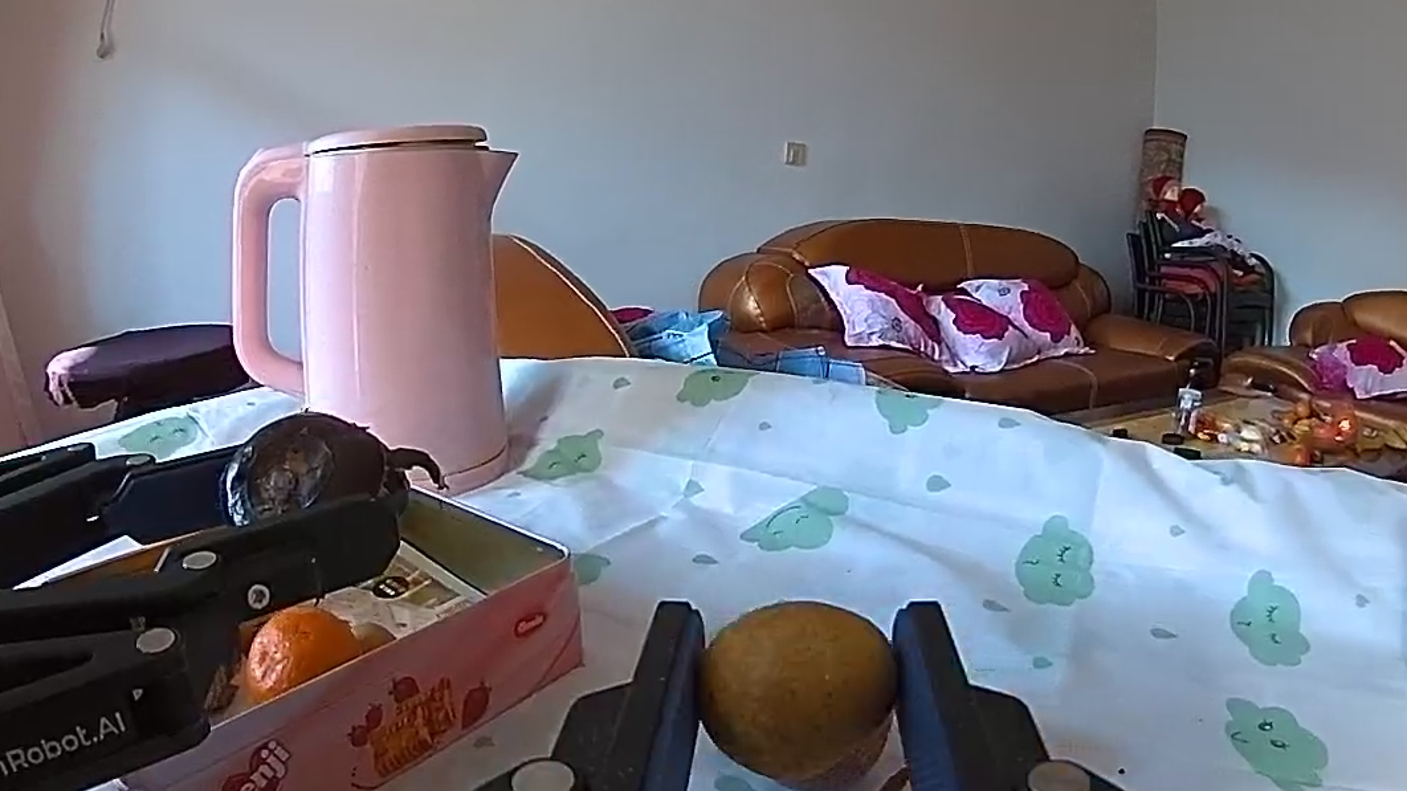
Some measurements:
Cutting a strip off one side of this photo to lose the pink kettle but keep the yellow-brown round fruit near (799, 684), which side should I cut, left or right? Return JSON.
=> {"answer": "left"}
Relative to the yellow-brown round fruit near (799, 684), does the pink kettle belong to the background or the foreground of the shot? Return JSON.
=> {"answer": "the background"}
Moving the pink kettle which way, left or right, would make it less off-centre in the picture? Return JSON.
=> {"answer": "right"}
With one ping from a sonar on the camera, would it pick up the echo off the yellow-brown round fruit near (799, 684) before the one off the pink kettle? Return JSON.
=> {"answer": "yes"}
